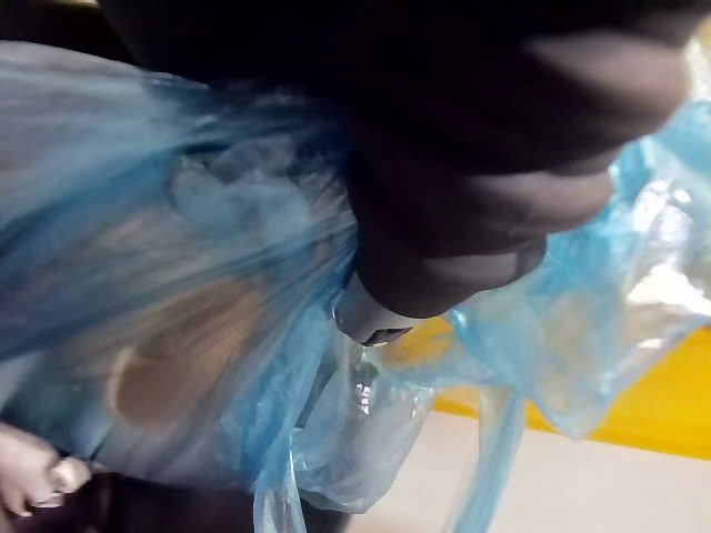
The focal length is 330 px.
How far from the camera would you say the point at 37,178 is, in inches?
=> Estimated at 3.4 in.
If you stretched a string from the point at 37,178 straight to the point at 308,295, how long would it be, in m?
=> It's about 0.076 m.
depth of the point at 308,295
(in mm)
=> Roughly 99 mm.
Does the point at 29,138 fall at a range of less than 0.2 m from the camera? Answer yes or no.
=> Yes
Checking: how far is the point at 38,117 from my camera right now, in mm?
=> It's 81 mm away.
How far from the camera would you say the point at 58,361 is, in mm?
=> Approximately 108 mm.
